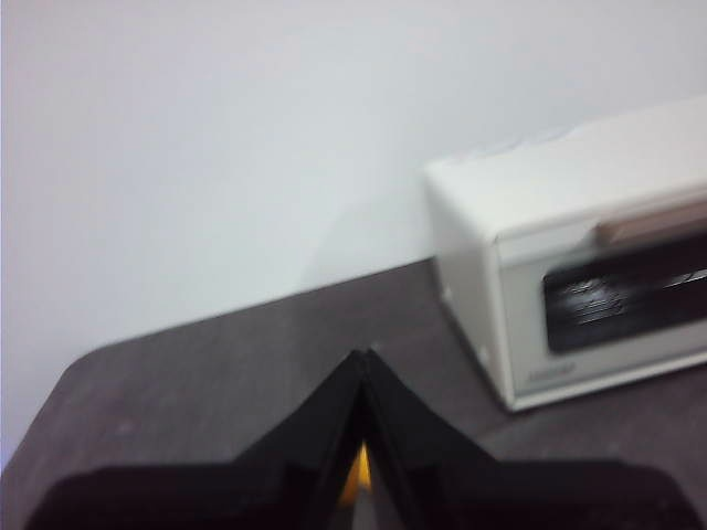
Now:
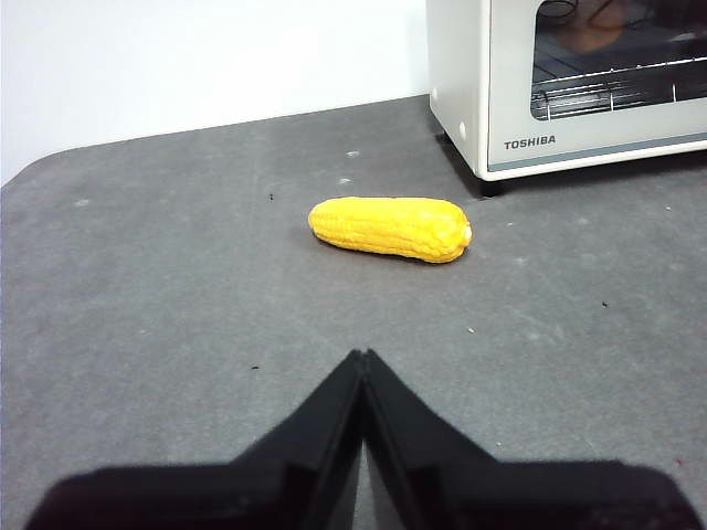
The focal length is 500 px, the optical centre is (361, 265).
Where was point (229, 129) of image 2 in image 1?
[252, 312]
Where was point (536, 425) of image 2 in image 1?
out of view
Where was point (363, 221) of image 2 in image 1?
hidden
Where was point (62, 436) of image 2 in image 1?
out of view
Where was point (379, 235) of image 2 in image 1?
hidden
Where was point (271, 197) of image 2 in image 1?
hidden
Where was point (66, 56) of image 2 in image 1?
[98, 268]
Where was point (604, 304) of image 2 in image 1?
out of view
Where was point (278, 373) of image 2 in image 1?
out of view
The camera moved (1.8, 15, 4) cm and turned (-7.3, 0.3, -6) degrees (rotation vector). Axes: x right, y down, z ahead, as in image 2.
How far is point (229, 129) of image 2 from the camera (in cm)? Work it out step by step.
In image 1: (252, 312)
Lens distortion: small
With the camera's turn undone = (252, 312) rotated by (7.3, -0.3, 6) degrees = (249, 237)
Disparity in y = 237 - 129 = 108 px
Pixels from centre = 237 - 265 = -28 px
Depth = (focal length · move down - pixels from centre · move ahead) / disparity = (500 · 15 - (-28) · 4) / 108 = (7500 - (-112)) / 108 = 7612 / 108 = 70.5 cm
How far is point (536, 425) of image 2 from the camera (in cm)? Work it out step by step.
In image 1: out of view, so can't triangulate
Estimated depth ≈ 24.3 cm
